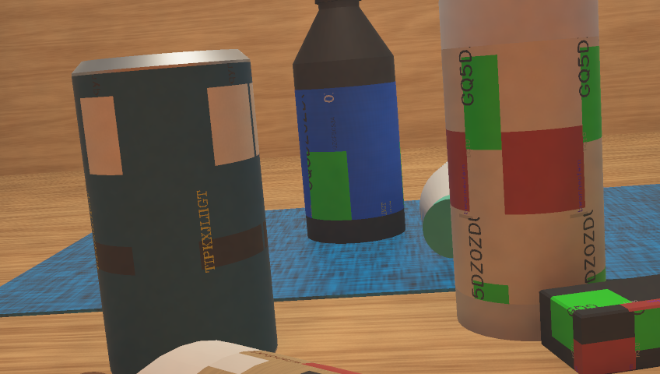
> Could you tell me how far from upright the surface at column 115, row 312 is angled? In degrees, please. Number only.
0
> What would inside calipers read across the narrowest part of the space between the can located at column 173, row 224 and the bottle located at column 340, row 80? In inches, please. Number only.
6.2
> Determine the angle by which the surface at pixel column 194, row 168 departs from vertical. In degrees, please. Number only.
0
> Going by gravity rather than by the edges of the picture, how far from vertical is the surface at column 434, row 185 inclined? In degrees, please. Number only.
41
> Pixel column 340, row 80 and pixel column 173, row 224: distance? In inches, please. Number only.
8.9
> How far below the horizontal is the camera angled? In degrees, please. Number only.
9
